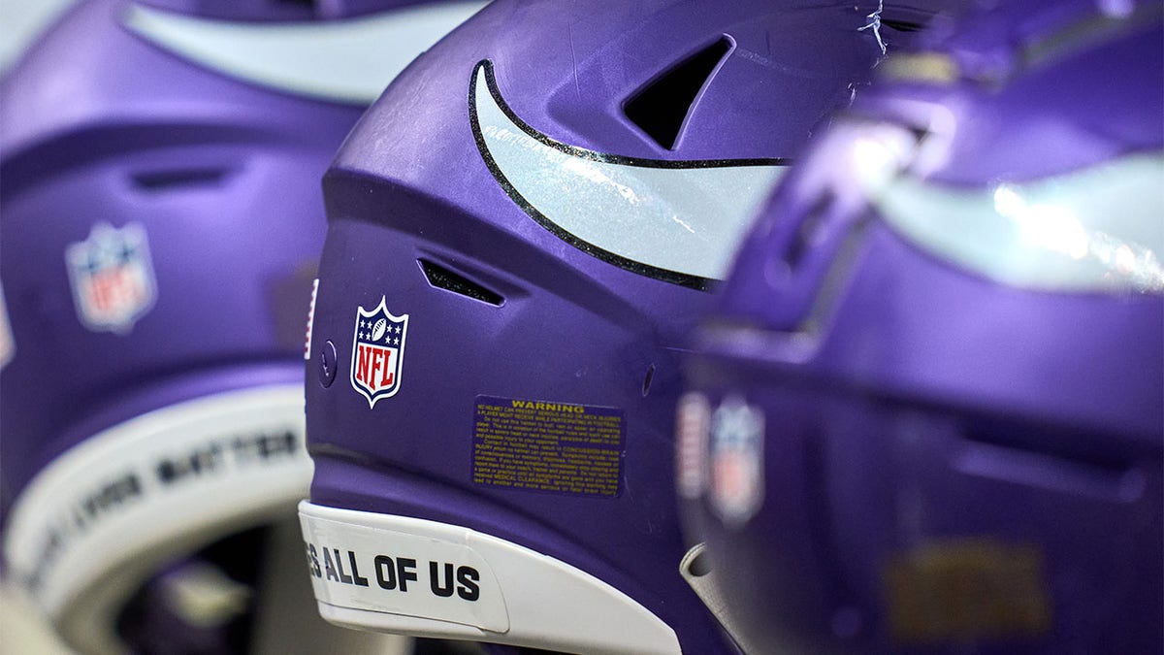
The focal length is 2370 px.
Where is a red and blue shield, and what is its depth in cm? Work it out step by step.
Location: (737, 461)
Edges: (735, 526), (737, 398)
Size in the image = sqrt((737 - 735)^2 + (526 - 398)^2) = 128 px
Real size: about 3.5 cm
Depth = focal length * real size / size in the image = 2370 * 3.5 / 128 = 64.8 cm
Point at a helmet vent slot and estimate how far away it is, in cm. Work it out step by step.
Location: (1049, 461)
Edges: (967, 444), (1140, 476)
Size in the image = sqrt((1140 - 967)^2 + (476 - 444)^2) = 176 px
Real size: about 4.5 cm
Depth = focal length * real size / size in the image = 2370 * 4.5 / 176 = 60.6 cm
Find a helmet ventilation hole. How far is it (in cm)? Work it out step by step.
Location: (674, 94)
Edges: (641, 129), (727, 38)
Size in the image = sqrt((727 - 641)^2 + (129 - 38)^2) = 125 px
Real size: about 4.3 cm
Depth = focal length * real size / size in the image = 2370 * 4.3 / 125 = 81.5 cm
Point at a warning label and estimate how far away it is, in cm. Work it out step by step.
Location: (548, 446)
Edges: (472, 438), (622, 455)
Size in the image = sqrt((622 - 472)^2 + (455 - 438)^2) = 151 px
Real size: about 4.9 cm
Depth = focal length * real size / size in the image = 2370 * 4.9 / 151 = 76.9 cm
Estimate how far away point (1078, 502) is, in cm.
60.9
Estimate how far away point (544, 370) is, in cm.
77.3
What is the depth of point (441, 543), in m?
0.806
